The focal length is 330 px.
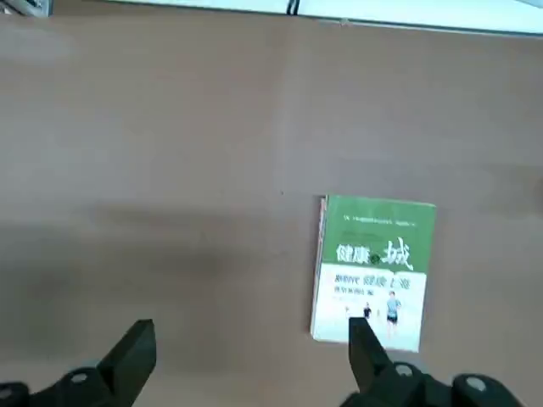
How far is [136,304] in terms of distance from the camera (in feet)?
1.914

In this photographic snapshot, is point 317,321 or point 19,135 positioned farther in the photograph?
point 19,135

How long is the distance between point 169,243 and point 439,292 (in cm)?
48.2

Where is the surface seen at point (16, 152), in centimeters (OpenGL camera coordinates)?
(-45.5, 9.4, -57.8)

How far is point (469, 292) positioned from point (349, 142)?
33.5cm

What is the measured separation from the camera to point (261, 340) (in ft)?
1.904

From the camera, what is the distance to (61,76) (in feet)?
1.879

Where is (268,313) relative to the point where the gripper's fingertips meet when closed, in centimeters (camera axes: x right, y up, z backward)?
(0.1, -13.7, -42.3)

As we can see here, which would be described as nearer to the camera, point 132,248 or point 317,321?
point 317,321

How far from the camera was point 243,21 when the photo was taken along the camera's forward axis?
0.562 meters

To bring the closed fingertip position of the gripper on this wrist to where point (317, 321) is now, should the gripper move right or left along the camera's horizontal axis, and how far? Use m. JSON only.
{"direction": "right", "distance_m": 0.083}

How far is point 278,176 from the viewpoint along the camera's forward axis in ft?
1.873

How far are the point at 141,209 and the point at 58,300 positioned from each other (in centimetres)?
22.4

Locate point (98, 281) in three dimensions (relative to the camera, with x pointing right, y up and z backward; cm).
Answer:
(-31.0, -13.6, -58.3)

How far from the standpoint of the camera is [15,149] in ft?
1.897

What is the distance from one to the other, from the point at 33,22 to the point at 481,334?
3.132 ft

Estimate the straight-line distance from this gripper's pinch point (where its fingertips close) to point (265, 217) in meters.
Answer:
0.419

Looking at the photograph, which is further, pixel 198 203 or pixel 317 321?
pixel 198 203

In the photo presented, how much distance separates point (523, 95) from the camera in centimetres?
55.6

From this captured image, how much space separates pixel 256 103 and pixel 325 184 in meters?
0.183

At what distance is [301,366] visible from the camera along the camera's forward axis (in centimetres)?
58.0

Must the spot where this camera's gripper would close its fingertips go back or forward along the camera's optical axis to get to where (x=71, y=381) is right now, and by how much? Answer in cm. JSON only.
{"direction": "back", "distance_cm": 6.1}

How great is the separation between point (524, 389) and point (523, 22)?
2.046ft

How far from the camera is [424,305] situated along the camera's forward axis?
0.571 m

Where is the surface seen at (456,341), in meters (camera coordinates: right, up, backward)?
(0.322, -0.240, -0.572)
